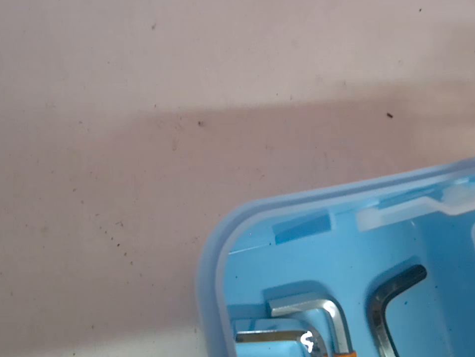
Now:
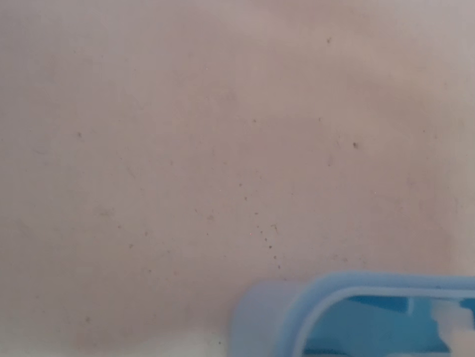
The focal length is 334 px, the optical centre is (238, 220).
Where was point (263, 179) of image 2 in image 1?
[99, 180]
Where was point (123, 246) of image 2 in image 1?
out of view
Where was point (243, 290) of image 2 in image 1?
[93, 295]
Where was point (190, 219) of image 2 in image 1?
[20, 237]
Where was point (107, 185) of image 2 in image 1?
out of view
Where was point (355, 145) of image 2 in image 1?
[199, 124]
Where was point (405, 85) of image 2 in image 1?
[247, 54]
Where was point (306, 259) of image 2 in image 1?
[160, 249]
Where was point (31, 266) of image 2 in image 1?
out of view
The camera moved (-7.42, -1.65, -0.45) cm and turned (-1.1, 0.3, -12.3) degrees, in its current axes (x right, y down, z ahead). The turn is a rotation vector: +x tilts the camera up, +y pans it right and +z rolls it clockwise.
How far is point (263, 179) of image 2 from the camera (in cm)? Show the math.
Match in image 1: (99, 180)
Lens distortion: small
Corrected for the turn = (99, 180) rotated by (1.1, -0.3, 12.3) degrees = (109, 144)
Disparity in x = 109 - 263 = -154 px
Pixels from centre = 109 - 238 = -129 px
Depth = (focal length * move right - pixels from centre * move ahead) / disparity = (334 * (-7.42) - (-129) * (-0.45)) / (-154) = (-2478.28 - 58.05) / (-154) = -2536.33 / (-154) = 16.5 cm
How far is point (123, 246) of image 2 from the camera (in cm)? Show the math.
Match in image 1: out of view, so can't triangulate
Depth ~ 14.2 cm
